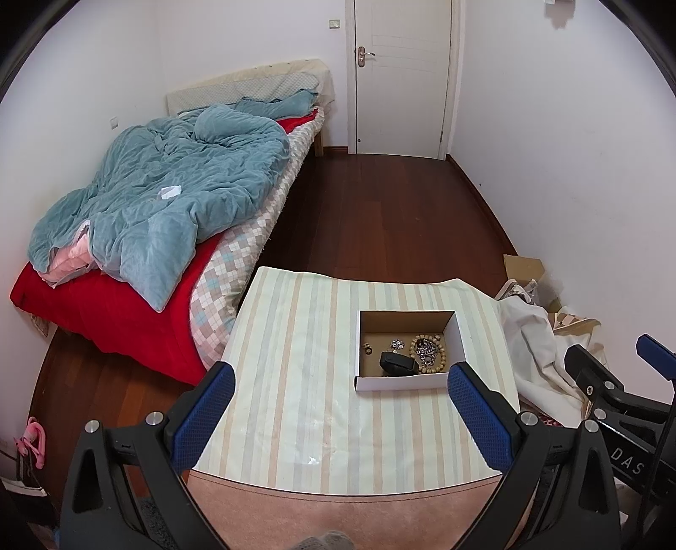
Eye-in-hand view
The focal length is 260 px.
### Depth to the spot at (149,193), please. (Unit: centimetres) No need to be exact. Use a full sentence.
The spot at (149,193) lies at roughly 77 cm from the camera.

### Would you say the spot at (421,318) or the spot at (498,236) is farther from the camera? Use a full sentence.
Of the spot at (421,318) and the spot at (498,236), the one farther from the camera is the spot at (498,236).

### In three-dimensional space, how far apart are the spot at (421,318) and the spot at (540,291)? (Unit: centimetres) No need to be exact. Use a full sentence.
The straight-line distance between the spot at (421,318) and the spot at (540,291) is 82 cm.

